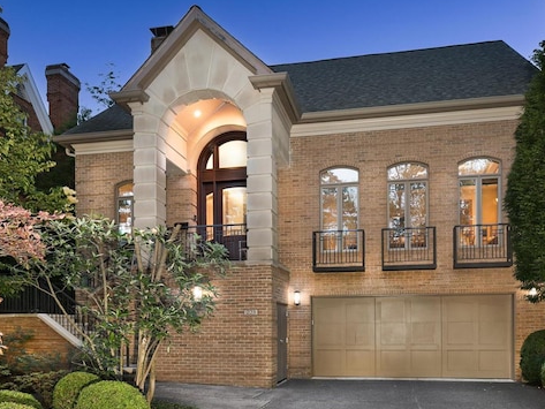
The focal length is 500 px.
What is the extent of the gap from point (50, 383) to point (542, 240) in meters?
9.51

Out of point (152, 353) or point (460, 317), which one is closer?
point (152, 353)

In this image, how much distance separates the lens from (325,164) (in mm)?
14124

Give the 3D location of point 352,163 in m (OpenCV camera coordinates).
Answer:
(2.25, -1.17, 14.00)

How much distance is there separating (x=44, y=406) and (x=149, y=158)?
675cm

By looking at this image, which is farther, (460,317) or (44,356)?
(460,317)

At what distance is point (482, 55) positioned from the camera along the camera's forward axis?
15.8 m

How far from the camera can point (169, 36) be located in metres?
13.0

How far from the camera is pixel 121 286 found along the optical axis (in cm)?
768

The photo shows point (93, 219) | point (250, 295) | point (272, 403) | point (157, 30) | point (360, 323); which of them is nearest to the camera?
point (93, 219)

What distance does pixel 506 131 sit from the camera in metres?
13.2

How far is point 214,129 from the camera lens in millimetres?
15190

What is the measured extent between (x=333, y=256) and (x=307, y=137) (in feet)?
11.4

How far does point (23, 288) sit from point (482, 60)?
14.4m

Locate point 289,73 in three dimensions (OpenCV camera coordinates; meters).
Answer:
(0.61, -4.57, 17.39)

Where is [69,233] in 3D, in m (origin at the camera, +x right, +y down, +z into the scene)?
(-3.07, 0.44, 7.65)

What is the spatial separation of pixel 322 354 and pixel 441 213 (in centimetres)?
511

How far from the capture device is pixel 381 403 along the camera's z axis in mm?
9648

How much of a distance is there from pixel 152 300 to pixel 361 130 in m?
8.66

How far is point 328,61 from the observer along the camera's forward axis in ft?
58.1

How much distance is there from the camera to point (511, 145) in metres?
13.2

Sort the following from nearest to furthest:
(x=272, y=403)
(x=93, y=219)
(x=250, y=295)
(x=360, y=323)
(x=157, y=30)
(x=93, y=219) < (x=272, y=403) < (x=250, y=295) < (x=360, y=323) < (x=157, y=30)

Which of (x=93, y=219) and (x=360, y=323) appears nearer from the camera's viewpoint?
(x=93, y=219)
